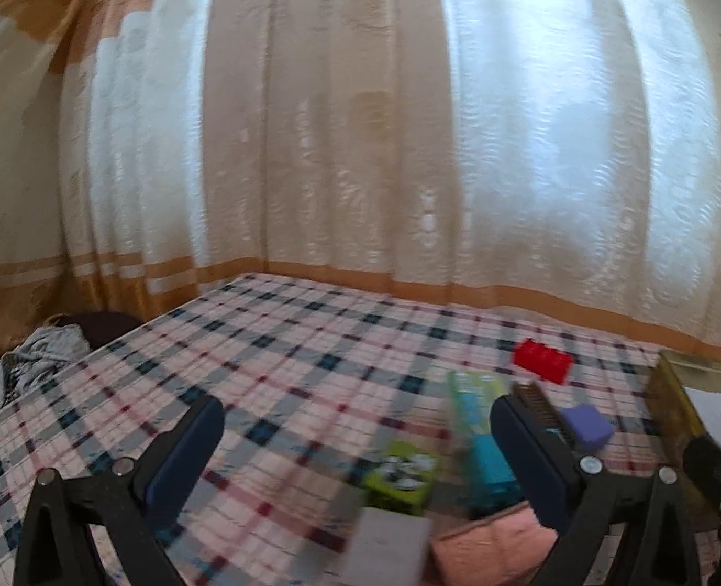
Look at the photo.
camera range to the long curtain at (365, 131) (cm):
39.6
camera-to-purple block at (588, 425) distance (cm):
18.6
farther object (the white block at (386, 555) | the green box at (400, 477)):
green box
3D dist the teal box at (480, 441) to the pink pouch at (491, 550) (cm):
7.1
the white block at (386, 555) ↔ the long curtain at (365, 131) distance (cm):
44.4
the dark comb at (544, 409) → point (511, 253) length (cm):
24.1
